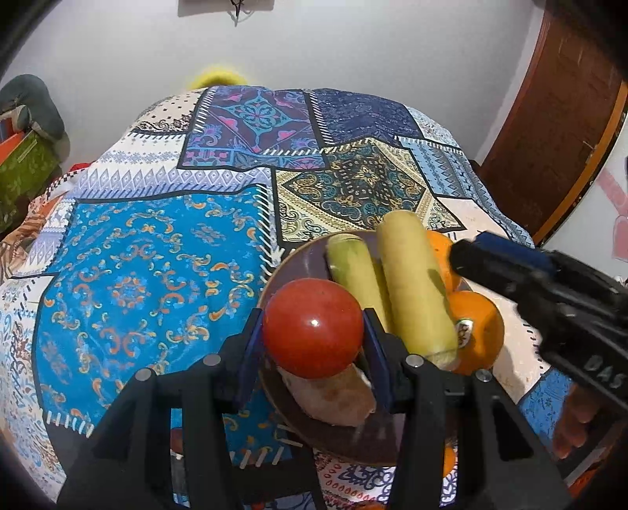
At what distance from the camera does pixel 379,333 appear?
3.6 in.

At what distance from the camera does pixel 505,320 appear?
7.8 in.

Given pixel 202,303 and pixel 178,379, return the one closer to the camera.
Pixel 178,379.

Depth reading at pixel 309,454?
4.5 in.

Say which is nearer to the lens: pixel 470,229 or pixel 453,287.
Pixel 453,287.

